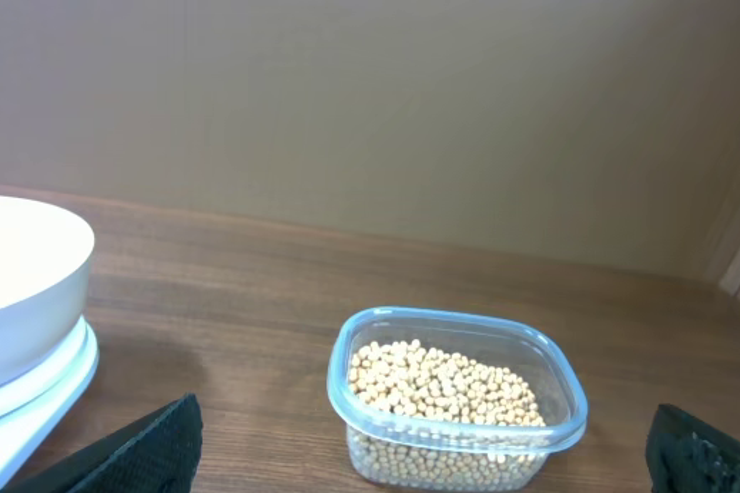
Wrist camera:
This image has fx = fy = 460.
Q: Estimate how much forward motion is left before the fingertips draw level with the white bowl at (33, 237). Tell me briefly.
A: Estimated 22.5 cm.
Q: Does aligning the hand with the white bowl at (33, 237) involve moving right? Yes or no?
A: no
